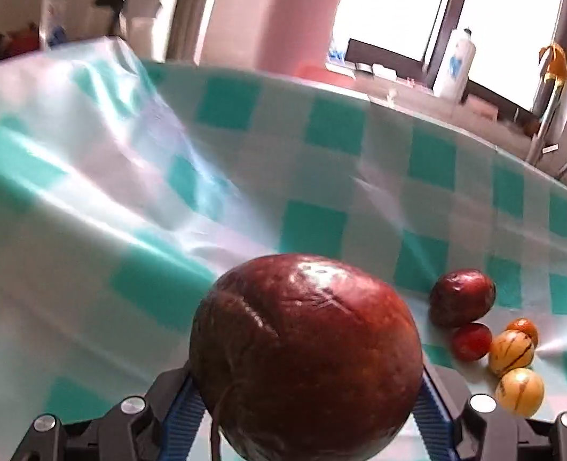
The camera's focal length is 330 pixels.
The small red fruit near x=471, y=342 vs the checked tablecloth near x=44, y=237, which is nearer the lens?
Closer: the checked tablecloth
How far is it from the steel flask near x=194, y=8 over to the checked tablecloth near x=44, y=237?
Roughly 0.479 m.
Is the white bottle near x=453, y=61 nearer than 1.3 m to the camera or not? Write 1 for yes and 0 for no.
1
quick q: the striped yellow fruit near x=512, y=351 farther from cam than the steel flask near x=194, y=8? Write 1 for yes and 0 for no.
0
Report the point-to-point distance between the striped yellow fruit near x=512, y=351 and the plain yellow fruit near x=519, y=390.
Approximately 0.041 m.
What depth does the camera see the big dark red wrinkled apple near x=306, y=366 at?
The camera is 0.069 m from the big dark red wrinkled apple near x=306, y=366.
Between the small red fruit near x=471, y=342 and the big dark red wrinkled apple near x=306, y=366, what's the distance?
About 0.233 m, straight-line.
